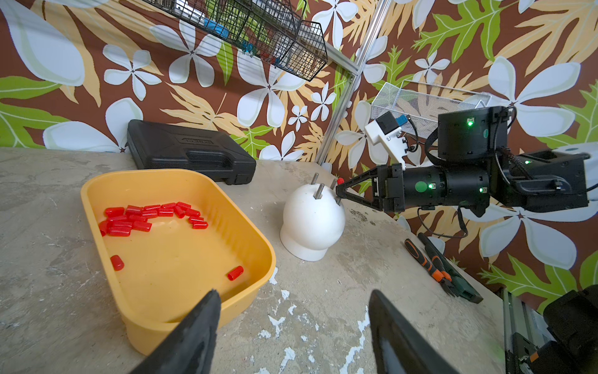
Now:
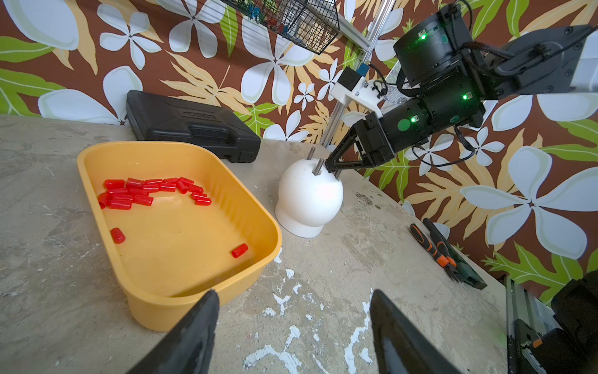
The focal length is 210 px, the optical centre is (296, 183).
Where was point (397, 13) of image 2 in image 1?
[382, 40]
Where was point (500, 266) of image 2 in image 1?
[496, 278]
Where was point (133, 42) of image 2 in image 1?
[135, 76]
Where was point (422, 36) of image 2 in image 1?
moved
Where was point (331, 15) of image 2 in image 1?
[319, 46]
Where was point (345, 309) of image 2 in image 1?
[340, 329]
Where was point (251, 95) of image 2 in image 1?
[247, 119]
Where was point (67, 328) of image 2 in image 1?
[66, 357]
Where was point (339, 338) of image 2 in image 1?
[335, 359]
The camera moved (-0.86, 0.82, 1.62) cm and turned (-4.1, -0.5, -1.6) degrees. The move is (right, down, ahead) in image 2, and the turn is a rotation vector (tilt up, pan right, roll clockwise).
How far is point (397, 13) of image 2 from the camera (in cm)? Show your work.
Same point in image 1: (382, 40)
Lens distortion: small, but non-square pixels can throw off triangulation
Depth ≈ 74.2 cm
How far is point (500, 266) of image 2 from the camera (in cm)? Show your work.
Same point in image 1: (496, 278)
Lens distortion: small
With the camera's turn undone = (496, 278) rotated by (4.1, 0.5, 1.6) degrees = (491, 267)
Parallax in x = 491 − 500 = -9 px, too small to triangulate
Depth ≈ 60.2 cm
